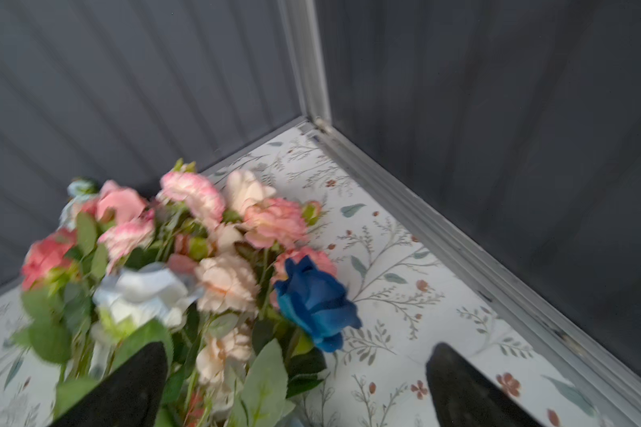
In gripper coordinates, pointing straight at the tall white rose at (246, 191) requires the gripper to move down.
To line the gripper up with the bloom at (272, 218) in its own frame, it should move 2.2 cm to the left and 4.7 cm down.
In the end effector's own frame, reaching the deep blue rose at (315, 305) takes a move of 1.5 cm to the right, 6.4 cm down and 8.5 cm forward.
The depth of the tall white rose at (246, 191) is 35.1 cm.
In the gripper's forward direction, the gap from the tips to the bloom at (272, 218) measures 17.7 cm.
